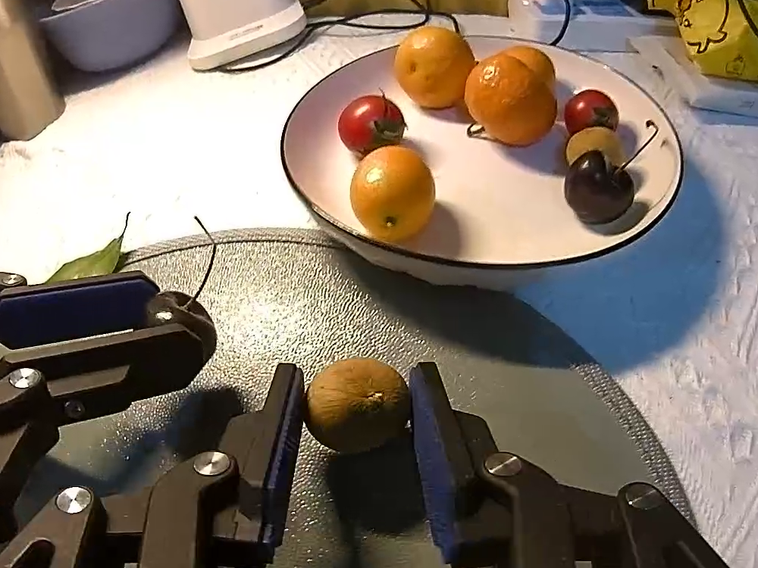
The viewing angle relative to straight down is 39 degrees.
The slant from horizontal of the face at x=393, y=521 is 0 degrees.
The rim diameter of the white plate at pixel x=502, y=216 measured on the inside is 16 centimeters.
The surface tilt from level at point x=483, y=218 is 2 degrees.
